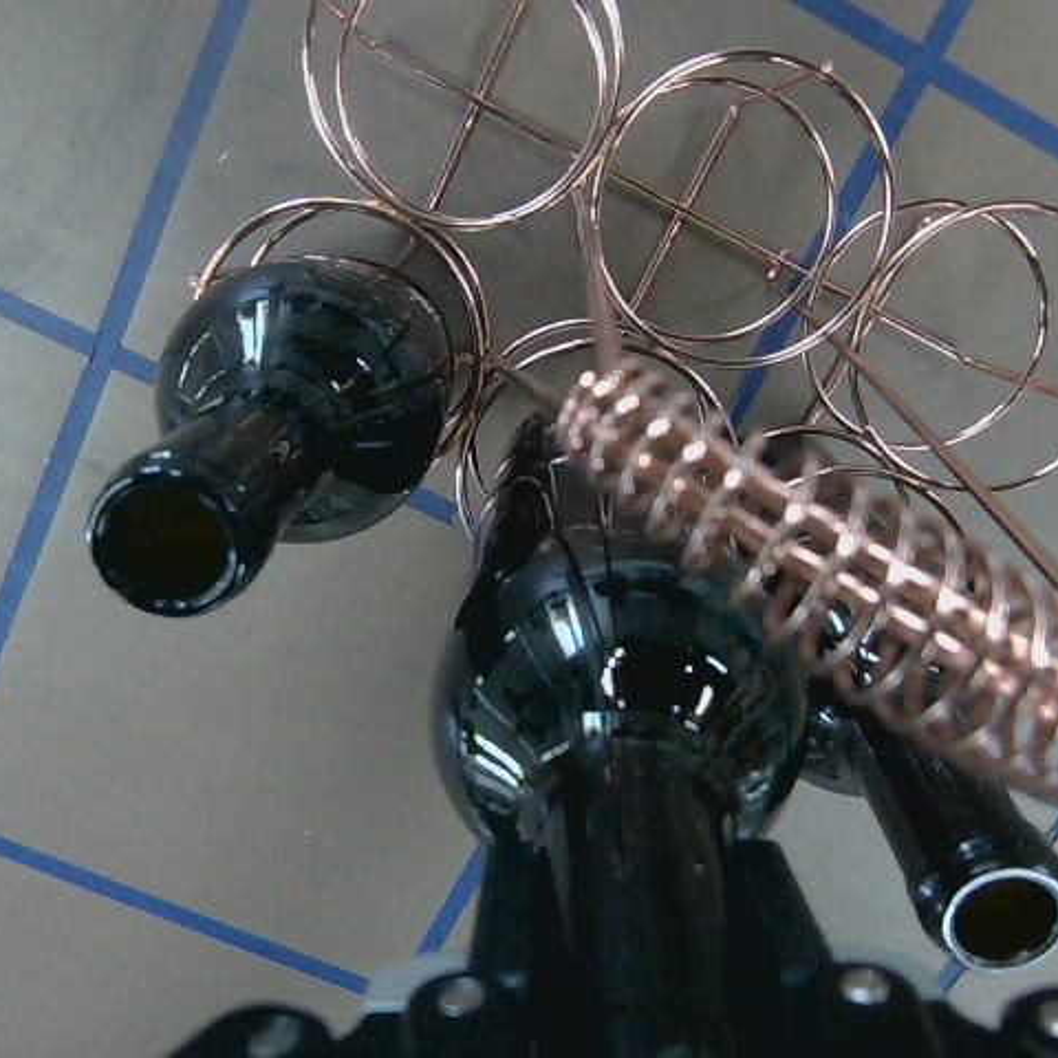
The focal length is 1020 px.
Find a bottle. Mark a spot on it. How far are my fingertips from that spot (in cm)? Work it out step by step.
Where the fingertips would meet: at (633, 905), depth ~ 16.0 cm
Bottle: at (303, 386), depth ~ 22.7 cm
Forward = object depth - fingertip depth = 22.7 - 16.0 = 6.7 cm
Right of the fingertips ~ -6.9 cm
Down from the fingertips ~ -9.0 cm
Total distance = sqrt(forward**2 + right**2 + down**2) = sqrt(6.7**2 + (-6.9)**2 + (-9.0)**2) = 13.2 cm
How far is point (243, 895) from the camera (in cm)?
48.2
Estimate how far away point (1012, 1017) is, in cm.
10.6
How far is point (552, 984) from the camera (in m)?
0.118
